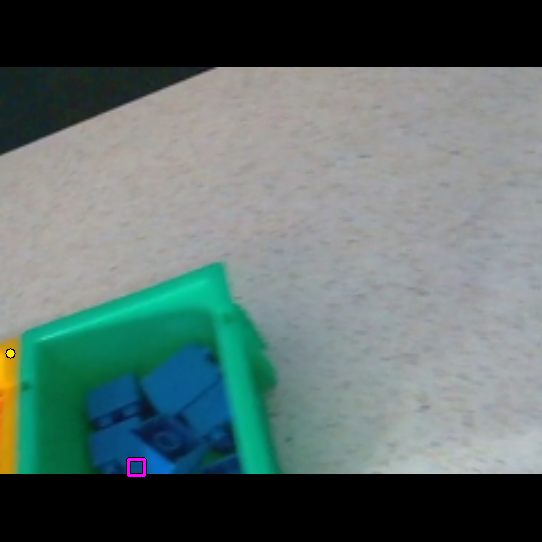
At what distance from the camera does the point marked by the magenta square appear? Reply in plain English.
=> Seen from the camera, the point marked by the magenta square lies at a depth of 27.1 cm.
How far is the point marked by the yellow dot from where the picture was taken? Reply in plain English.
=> The z-distance from the camera to the point marked by the yellow dot is 29.8 cm.
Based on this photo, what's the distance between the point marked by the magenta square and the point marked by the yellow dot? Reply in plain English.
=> Measured point to point, the point marked by the magenta square and the point marked by the yellow dot are 9.5 cm apart.
